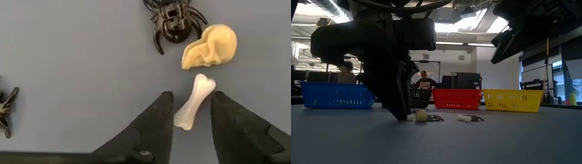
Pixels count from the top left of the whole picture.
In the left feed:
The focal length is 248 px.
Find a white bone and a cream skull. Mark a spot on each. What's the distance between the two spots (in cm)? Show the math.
White bone: pixel (193, 103), depth ~ 10.5 cm
Cream skull: pixel (212, 48), depth ~ 9.7 cm
Gap across the image ~ 2.4 cm
Depth gap = 10.5 - 9.7 = 0.8 cm
Distance = sqrt(gap across the image**2 + depth gap**2) = sqrt(2.4**2 + 0.8**2) = 2.5 cm
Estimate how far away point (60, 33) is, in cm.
11.3
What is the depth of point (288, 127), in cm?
10.7
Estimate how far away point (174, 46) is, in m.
0.110
